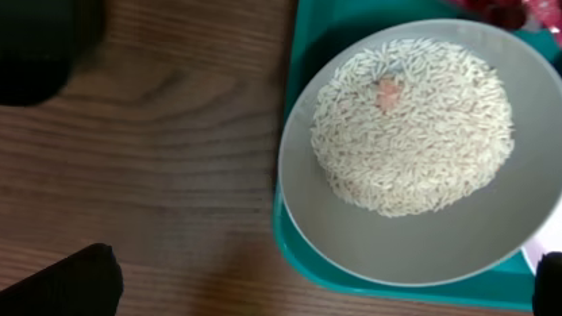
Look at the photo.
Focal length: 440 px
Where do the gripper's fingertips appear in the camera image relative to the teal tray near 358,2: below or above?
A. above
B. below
B
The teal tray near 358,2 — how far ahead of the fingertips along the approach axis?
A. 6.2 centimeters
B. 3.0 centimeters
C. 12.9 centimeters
C
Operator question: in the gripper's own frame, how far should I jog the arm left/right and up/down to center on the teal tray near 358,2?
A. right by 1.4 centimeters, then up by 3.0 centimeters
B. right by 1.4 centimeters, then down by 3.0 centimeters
A
